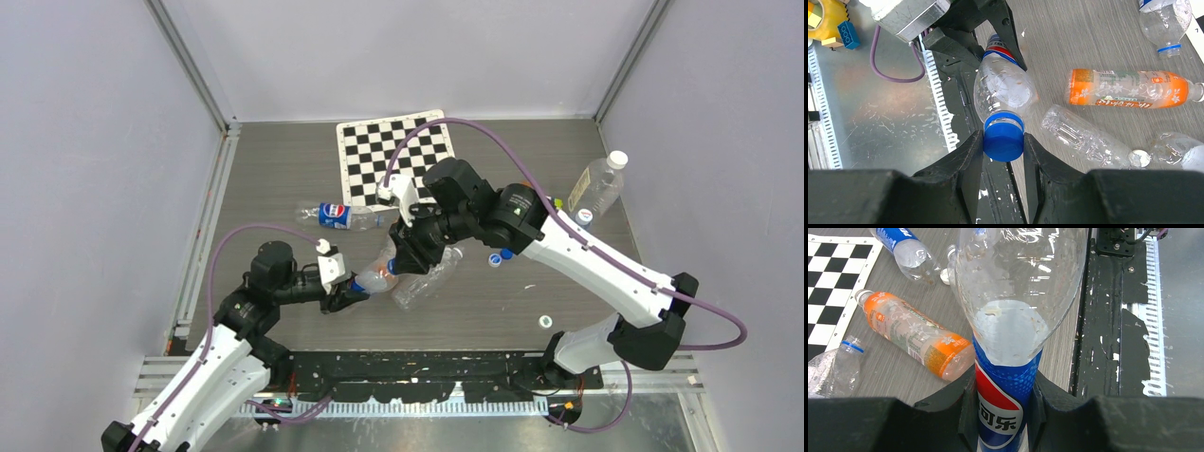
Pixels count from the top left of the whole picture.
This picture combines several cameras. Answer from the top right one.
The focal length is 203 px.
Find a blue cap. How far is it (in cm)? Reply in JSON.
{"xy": [1003, 135], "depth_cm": 13.9}
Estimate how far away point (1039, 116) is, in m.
0.41
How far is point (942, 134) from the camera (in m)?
0.47
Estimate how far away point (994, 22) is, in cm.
18.8
